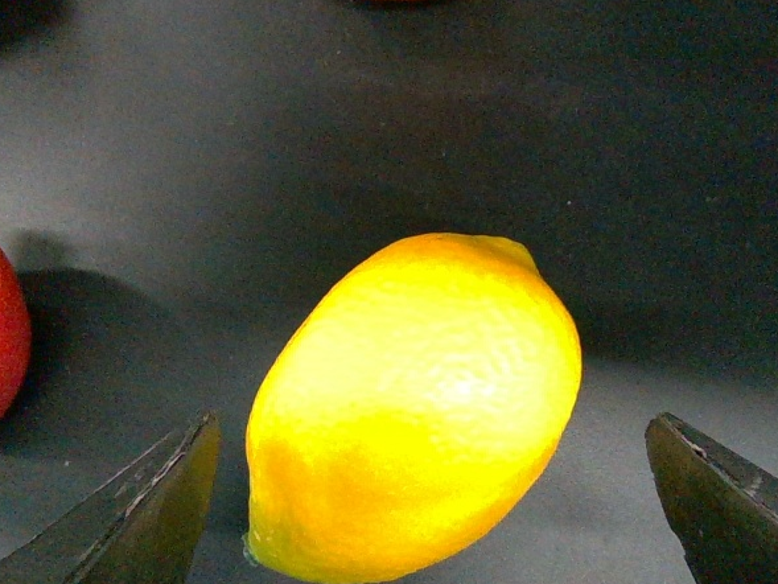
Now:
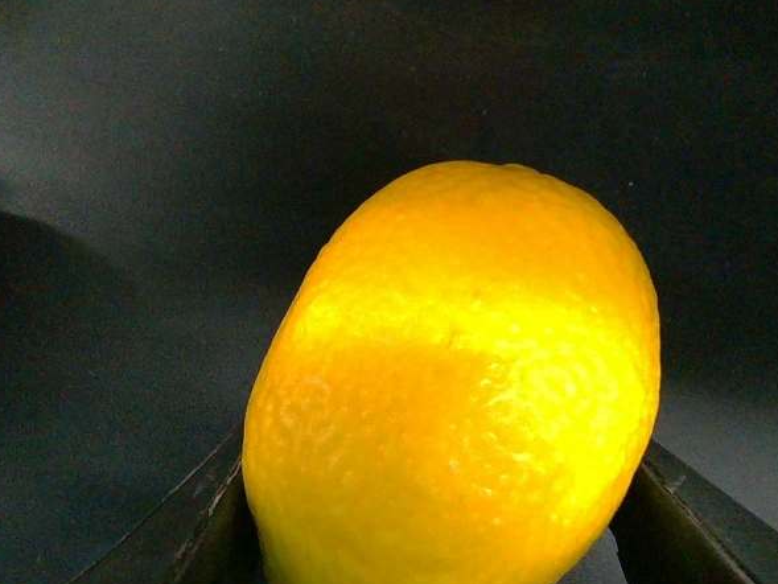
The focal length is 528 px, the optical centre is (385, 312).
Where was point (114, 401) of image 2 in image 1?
[166, 408]
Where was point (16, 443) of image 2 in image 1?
[94, 444]
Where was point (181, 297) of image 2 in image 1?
[213, 324]
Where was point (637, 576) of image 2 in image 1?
on the gripper
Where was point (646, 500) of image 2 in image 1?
on the gripper
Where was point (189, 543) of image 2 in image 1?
on the gripper
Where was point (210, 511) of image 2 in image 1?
on the gripper
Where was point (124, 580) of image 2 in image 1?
on the gripper
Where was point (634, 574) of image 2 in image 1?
on the gripper
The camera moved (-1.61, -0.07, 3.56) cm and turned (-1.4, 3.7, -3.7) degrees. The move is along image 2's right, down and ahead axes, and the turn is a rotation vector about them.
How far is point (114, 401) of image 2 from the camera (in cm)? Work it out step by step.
Same point in image 1: (166, 408)
Lens distortion: small
With the camera's turn undone = (166, 408) rotated by (1.4, -3.7, 3.7) degrees = (120, 382)
Shift in y = 382 - 401 = -19 px
Pixels from centre = 382 - 312 = 70 px
Depth = (focal length × move down - pixels from centre × move ahead) / shift = (528 × (-0.07) - 70 × 3.56) / (-19) = (-36.96 - 249.2) / (-19) = -286.16 / (-19) = 15.1 cm
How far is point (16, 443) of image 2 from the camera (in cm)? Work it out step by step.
Same point in image 1: (94, 444)
Lens distortion: small
With the camera's turn undone = (94, 444) rotated by (1.4, -3.7, 3.7) degrees = (42, 415)
Shift in y = 415 - 443 = -28 px
Pixels from centre = 415 - 312 = 103 px
Depth = (focal length × move down - pixels from centre × move ahead) / shift = (528 × (-0.07) - 103 × 3.56) / (-28) = (-36.96 - 366.68) / (-28) = -403.64 / (-28) = 14.4 cm
